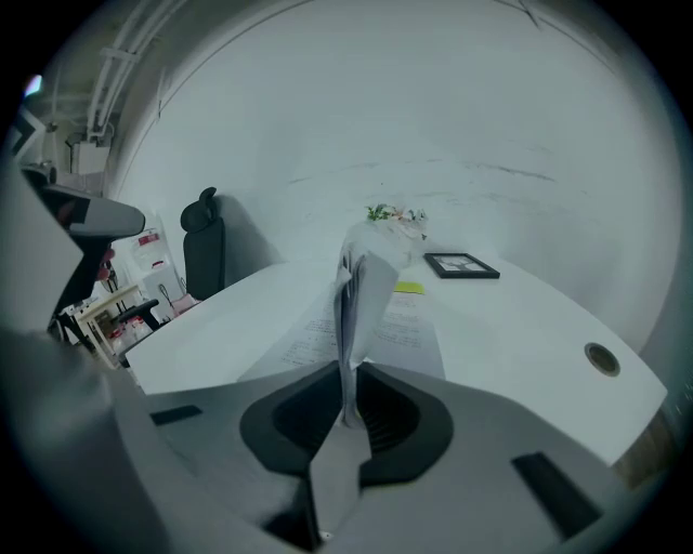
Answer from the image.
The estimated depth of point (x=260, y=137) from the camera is 48.9 cm.
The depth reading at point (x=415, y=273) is 41.2 cm.
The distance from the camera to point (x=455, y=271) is 35.4 cm.
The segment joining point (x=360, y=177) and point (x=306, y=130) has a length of 27.5 cm.
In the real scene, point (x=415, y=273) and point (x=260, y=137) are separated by 77.7 cm, point to point.
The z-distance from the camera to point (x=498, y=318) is 20.1 cm.
